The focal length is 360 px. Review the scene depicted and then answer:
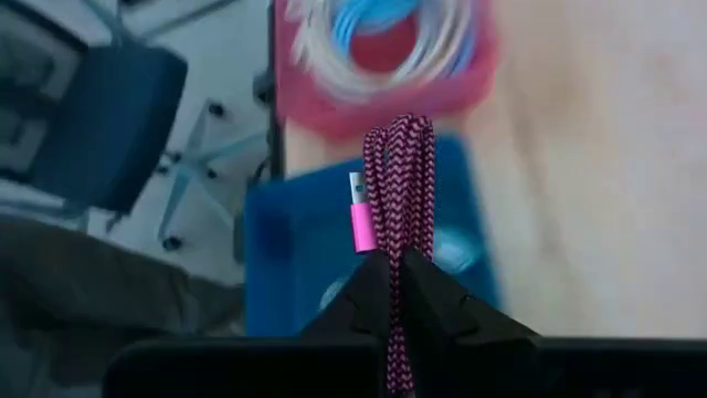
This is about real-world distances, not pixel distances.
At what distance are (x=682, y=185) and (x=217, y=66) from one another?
1836mm

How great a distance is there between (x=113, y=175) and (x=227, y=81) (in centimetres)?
90.1

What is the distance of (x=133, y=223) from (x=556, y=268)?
5.282 feet

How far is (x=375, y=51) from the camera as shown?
0.37 metres

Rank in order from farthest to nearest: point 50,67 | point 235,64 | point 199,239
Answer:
point 235,64, point 199,239, point 50,67

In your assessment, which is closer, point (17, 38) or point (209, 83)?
point (17, 38)

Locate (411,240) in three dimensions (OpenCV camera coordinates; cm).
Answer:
(1.6, 1.1, 10.3)

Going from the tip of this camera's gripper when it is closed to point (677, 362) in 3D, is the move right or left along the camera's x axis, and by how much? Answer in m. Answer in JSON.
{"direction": "right", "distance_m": 0.021}

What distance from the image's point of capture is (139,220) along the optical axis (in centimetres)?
144.9

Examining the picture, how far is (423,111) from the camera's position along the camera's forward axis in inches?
11.96

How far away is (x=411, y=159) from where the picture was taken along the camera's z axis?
0.11m

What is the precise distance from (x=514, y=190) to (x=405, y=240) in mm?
219

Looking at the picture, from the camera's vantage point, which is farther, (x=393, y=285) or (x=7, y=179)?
(x=7, y=179)

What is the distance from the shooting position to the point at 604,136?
0.27 metres

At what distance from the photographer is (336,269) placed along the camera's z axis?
320 millimetres

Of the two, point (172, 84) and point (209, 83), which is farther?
point (209, 83)

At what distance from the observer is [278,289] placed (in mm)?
311

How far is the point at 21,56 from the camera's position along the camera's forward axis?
1035 mm

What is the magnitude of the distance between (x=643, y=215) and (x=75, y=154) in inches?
49.50

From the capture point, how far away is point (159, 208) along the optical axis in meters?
1.42

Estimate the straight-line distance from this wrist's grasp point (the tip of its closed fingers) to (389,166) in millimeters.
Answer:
29

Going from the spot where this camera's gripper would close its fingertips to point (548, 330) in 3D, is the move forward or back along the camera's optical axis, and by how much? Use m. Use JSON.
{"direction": "forward", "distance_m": 0.146}

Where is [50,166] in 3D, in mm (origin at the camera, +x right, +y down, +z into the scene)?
(-898, -104, 1032)

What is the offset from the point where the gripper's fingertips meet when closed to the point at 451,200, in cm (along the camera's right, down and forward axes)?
(7.1, -1.9, 18.9)

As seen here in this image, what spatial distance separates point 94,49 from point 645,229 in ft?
4.69

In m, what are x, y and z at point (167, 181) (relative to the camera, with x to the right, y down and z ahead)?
(-0.766, -0.081, 1.440)

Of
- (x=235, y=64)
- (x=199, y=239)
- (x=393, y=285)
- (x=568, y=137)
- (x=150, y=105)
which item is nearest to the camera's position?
(x=393, y=285)
